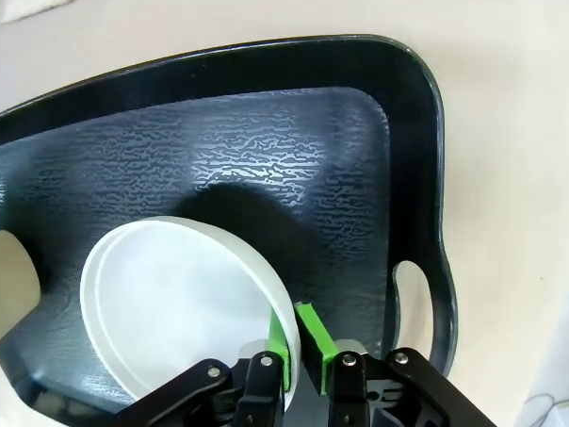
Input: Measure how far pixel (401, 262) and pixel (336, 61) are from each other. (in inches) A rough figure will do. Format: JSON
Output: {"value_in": 4}
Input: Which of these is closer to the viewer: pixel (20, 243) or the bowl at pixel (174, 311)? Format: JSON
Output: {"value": "bowl at pixel (174, 311)"}
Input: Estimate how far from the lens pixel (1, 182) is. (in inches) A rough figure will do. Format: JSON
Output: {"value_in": 8}
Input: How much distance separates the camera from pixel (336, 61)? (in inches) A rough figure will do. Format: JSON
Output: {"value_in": 5}
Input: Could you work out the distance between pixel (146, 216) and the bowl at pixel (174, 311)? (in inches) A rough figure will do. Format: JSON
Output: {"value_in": 2}
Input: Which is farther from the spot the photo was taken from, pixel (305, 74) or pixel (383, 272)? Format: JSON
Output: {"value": "pixel (383, 272)"}
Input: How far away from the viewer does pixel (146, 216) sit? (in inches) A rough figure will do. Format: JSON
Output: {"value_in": 7}
